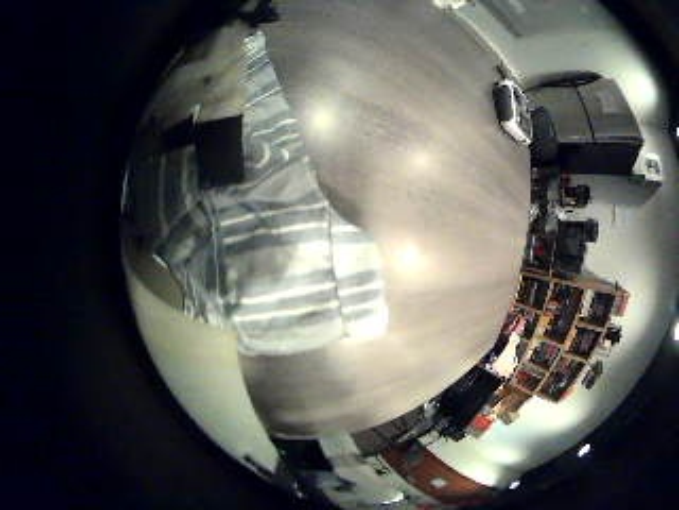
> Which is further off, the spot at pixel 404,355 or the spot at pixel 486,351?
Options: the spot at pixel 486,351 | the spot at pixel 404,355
the spot at pixel 486,351
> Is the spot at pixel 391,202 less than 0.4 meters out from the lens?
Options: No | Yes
Yes
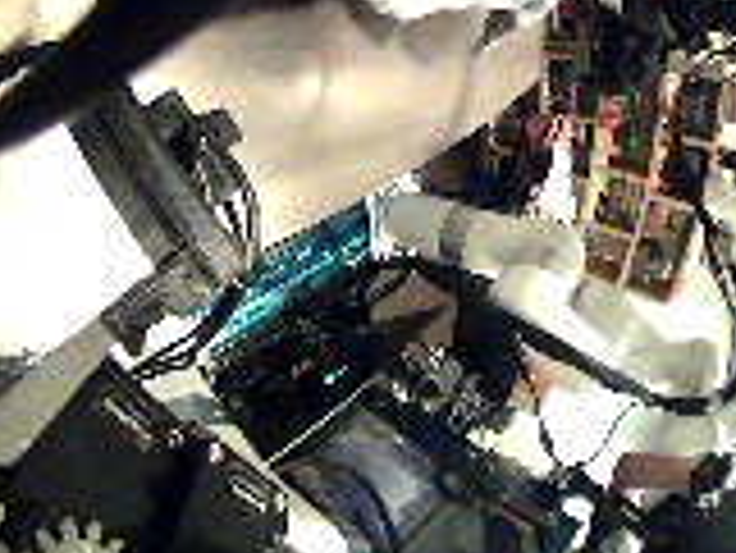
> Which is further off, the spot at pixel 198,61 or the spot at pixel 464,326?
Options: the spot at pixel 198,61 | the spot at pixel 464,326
the spot at pixel 464,326
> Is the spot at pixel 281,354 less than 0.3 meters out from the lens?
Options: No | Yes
No
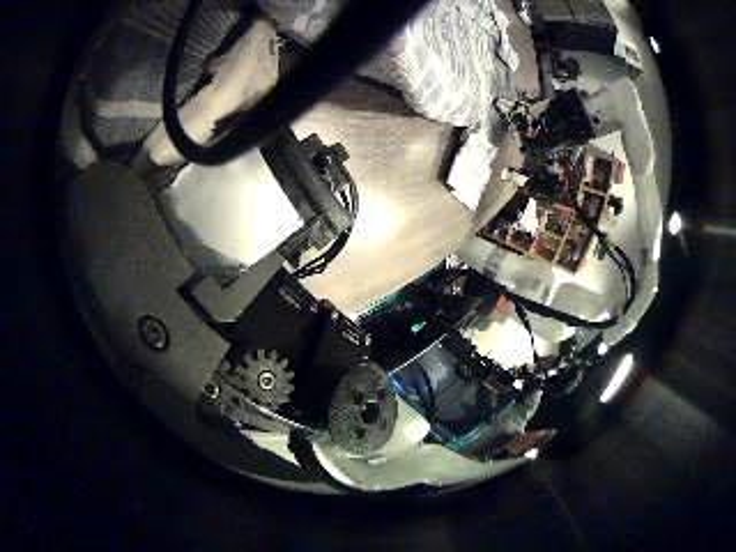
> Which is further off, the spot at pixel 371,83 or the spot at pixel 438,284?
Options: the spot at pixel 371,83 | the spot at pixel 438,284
the spot at pixel 438,284
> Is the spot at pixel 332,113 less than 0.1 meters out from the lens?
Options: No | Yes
No
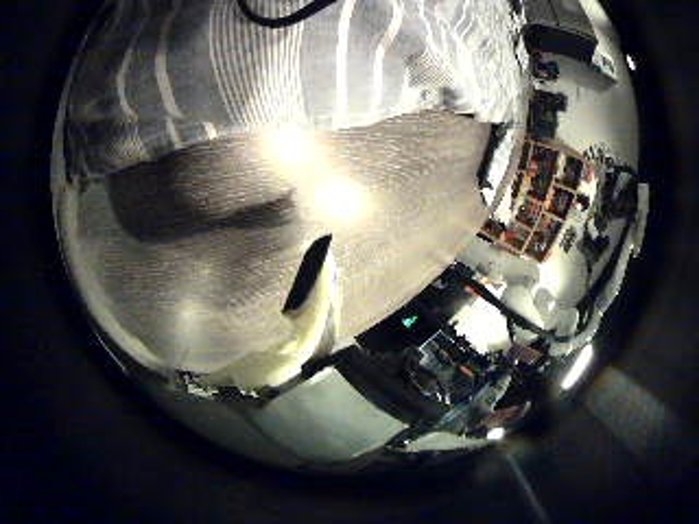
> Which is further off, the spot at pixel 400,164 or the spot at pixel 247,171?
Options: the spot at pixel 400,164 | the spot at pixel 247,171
the spot at pixel 400,164
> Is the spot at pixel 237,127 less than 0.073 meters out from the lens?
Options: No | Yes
Yes
